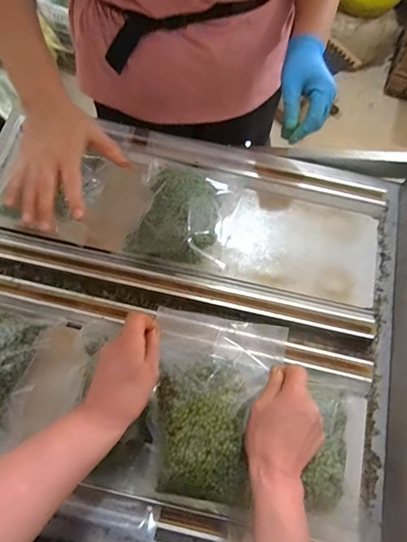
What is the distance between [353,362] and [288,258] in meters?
0.178

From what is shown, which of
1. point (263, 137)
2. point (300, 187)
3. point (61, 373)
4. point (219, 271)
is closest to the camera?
point (61, 373)

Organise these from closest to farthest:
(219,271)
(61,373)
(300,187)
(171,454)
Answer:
(171,454) → (61,373) → (219,271) → (300,187)

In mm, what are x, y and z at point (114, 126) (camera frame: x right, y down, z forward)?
(-146, -235, 672)

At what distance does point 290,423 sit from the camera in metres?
0.427

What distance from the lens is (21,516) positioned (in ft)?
1.162

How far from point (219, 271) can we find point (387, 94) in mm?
1601

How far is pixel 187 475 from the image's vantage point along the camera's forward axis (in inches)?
17.62

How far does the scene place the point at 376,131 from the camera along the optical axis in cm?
171.4

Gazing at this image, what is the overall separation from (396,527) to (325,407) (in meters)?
0.170

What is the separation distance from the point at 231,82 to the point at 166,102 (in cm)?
11.7

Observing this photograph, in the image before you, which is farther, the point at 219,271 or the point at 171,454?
the point at 219,271

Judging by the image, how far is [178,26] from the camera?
0.558 metres

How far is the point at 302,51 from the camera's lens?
569 mm

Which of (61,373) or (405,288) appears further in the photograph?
(405,288)

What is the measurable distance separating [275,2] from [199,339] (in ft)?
1.556

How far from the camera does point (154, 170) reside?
653mm

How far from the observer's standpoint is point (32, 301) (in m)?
0.573

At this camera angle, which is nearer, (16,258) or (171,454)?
(171,454)

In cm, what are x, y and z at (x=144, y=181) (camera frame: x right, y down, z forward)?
(-9.2, -14.0, 63.9)

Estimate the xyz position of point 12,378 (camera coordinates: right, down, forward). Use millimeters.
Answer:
(-238, 134, 515)

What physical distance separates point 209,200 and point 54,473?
1.311 feet

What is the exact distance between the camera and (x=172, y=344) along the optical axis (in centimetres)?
49.3
